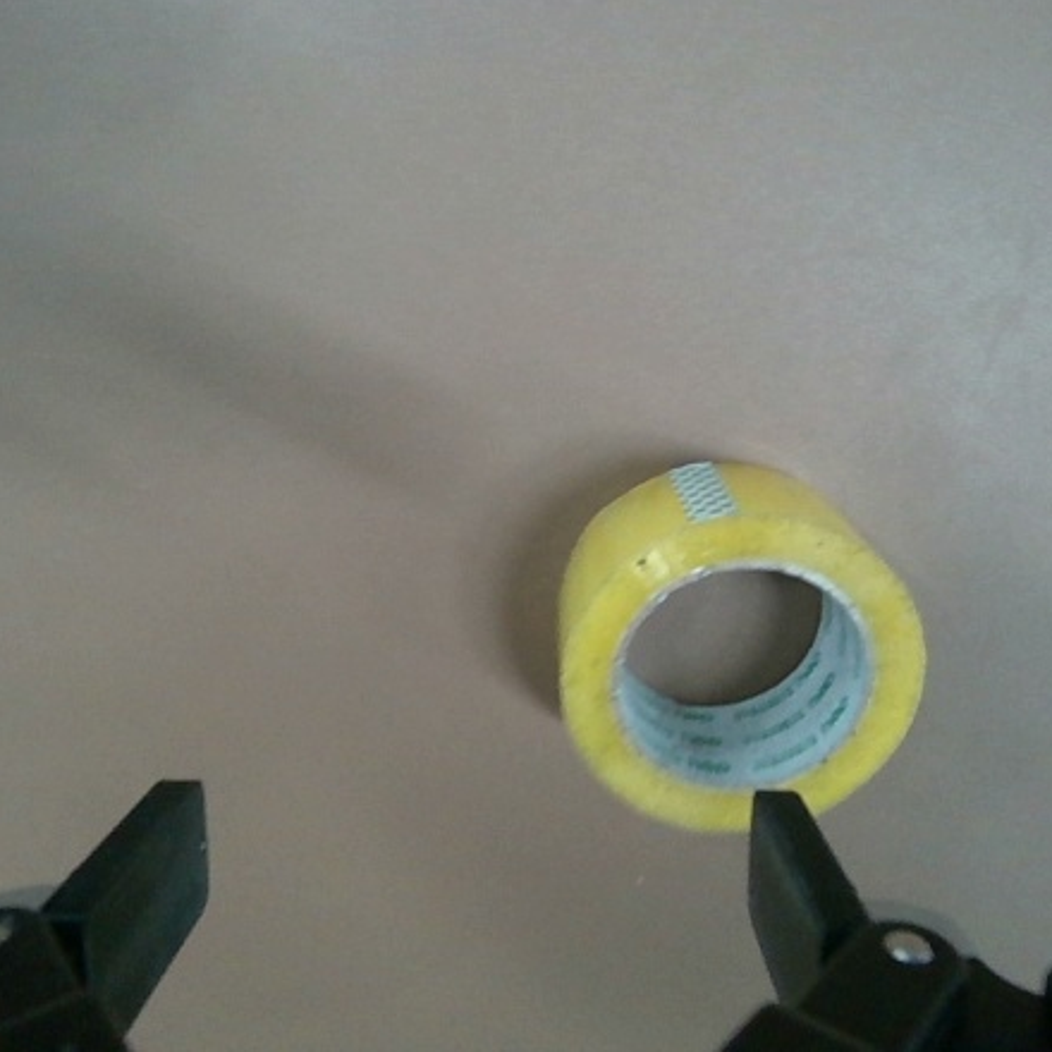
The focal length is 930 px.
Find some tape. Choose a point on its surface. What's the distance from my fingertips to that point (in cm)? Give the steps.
Where the fingertips would meet: at (480, 838), depth ≈ 16.4 cm
Tape: at (821, 730), depth ≈ 29.7 cm
Ahead = object depth − fingertip depth = 29.7 − 16.4 = 13.3 cm
Right of the fingertips ≈ 10.1 cm
Down from the fingertips ≈ 1.6 cm
Total distance = √(ahead² + right² + down²) = √(13.3² + 10.1² + 1.6²) = 16.8 cm
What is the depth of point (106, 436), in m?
0.305
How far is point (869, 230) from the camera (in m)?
0.284
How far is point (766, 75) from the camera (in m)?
0.270
